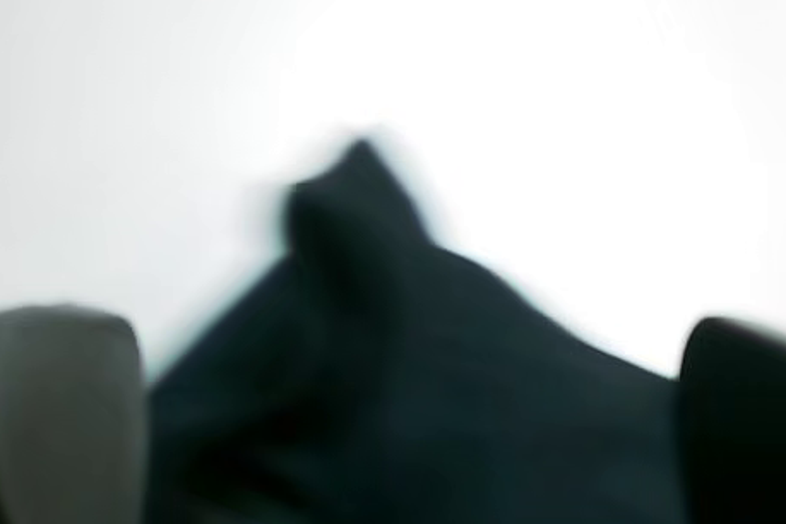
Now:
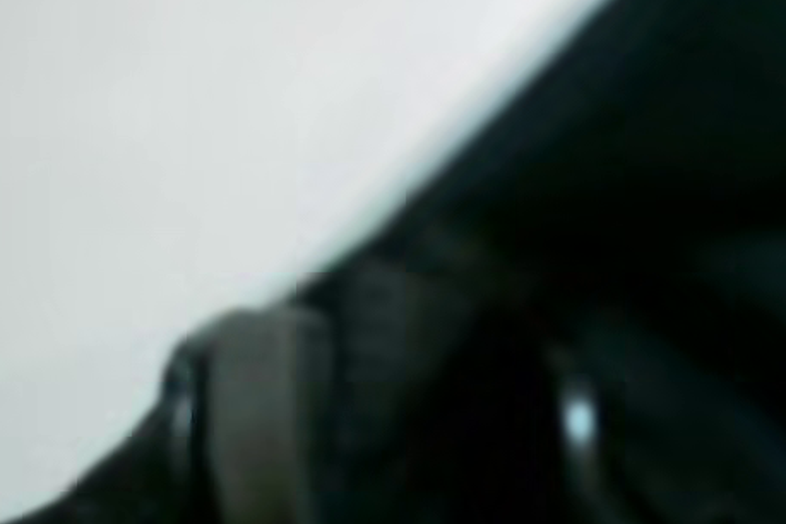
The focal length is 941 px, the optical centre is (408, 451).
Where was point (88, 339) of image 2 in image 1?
out of view
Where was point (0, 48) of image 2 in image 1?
out of view
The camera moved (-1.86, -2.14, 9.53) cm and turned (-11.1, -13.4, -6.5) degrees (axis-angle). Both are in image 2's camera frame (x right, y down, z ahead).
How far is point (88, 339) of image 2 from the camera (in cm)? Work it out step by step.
Same point in image 1: out of view, so can't triangulate
Depth by eye ≈ 15.9 cm
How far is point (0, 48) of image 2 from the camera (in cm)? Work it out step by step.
Same point in image 1: out of view, so can't triangulate
Depth by eye ≈ 16.9 cm
